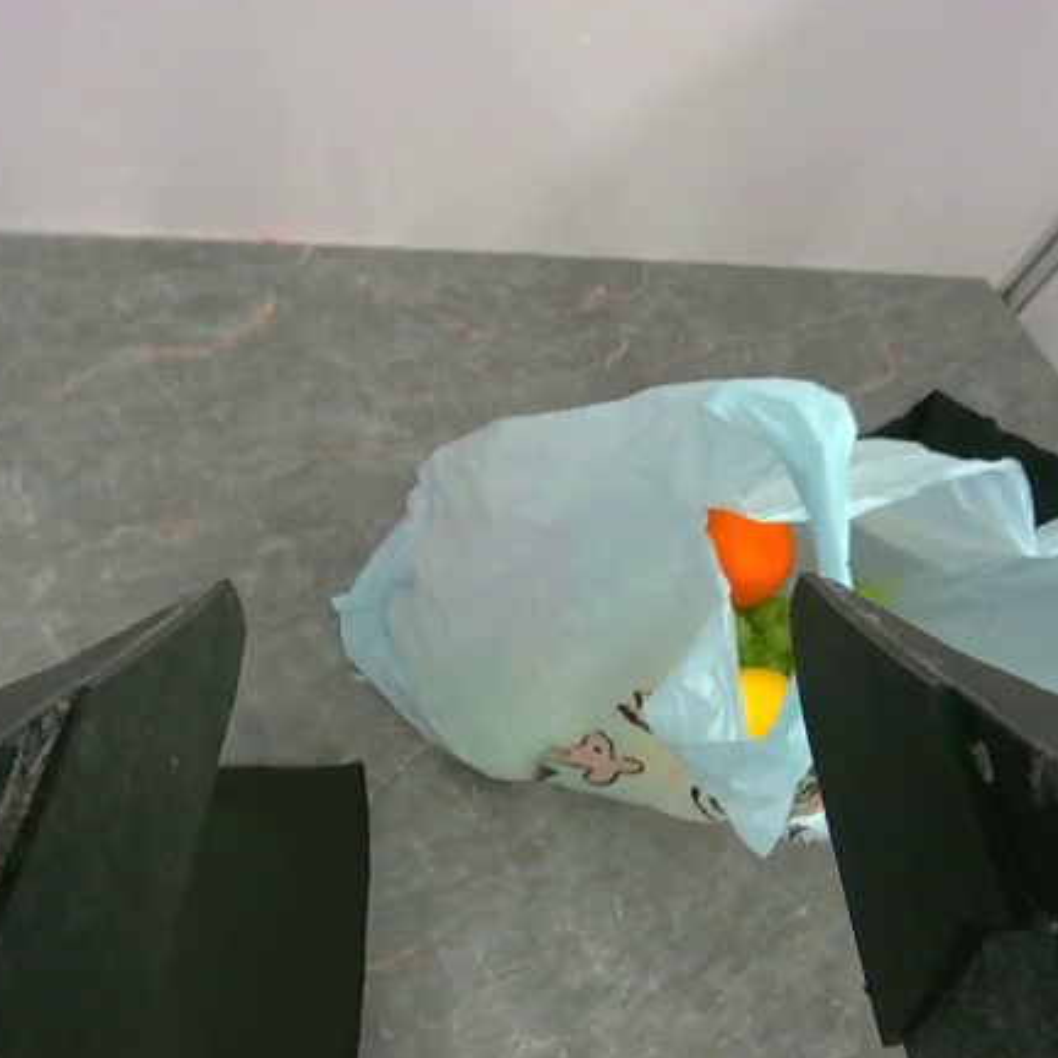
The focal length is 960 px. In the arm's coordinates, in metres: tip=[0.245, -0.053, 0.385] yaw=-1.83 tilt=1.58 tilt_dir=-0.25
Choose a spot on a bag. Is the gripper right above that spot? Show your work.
Bag: pixel (613, 608)
Where the gripper would land: (310, 1033)
Error right in the image ≈ 0.073 m
Error up in the image ≈ 0.103 m
Image right, in the arm's axes = (cos(yaw), sin(yaw)) = (cos(-1.83), sin(-1.83)) = (-0.256, -0.967)
Image up, in the arm's axes = (-sin(yaw), cos(yaw)) = (0.967, -0.256)
Move = error right · image right + error up · image up = 0.073 · (-0.256, -0.967) + 0.103 · (0.967, -0.256) = (0.081, -0.097) m
Goal = tip + move = (0.245, -0.053) + (0.081, -0.097) = (0.326, -0.150) m
Length of the move = √(0.081² + (-0.097)²) = 0.126 m
Lined up (within 0.02 m)? 0.126 ≥ 0.02, so no
